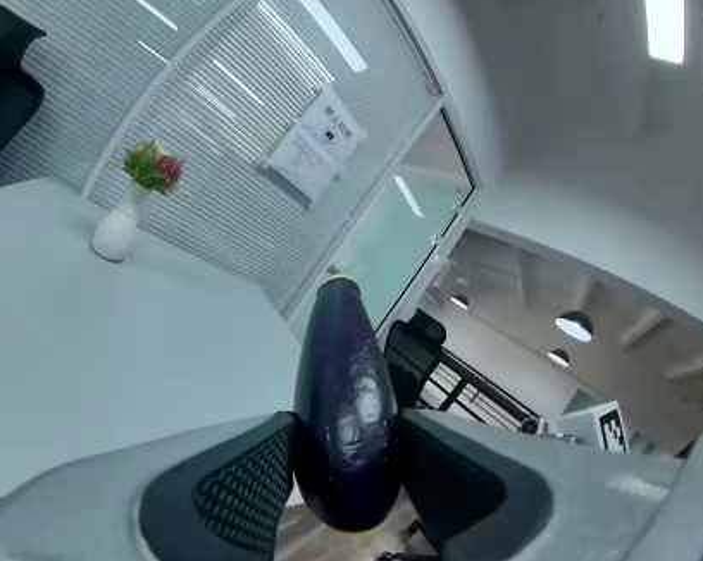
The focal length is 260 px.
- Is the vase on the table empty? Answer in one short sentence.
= No, it has flowers in it.
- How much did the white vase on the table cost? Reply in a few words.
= The photo can't show that.
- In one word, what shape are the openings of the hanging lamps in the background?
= Round
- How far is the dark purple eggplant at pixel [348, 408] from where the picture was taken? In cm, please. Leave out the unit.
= 10.2
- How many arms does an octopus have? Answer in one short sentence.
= An octopus has eight arms.
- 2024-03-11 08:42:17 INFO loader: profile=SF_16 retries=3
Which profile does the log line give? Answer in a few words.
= SF_16
